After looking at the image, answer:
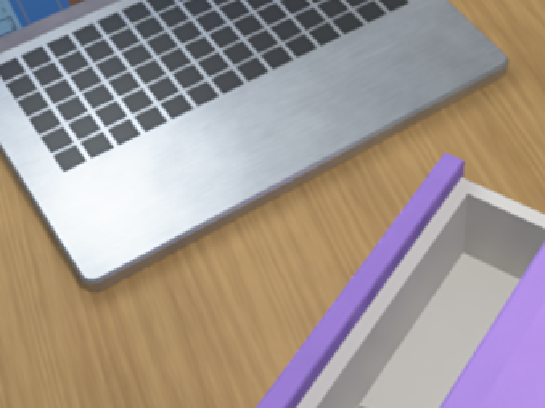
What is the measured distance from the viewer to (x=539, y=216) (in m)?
0.555

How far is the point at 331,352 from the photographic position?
0.513 meters

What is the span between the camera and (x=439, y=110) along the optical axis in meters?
0.695

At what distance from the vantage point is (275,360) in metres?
0.594

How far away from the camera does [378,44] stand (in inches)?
28.35

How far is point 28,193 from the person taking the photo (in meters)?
0.673

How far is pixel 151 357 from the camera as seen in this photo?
0.604 meters
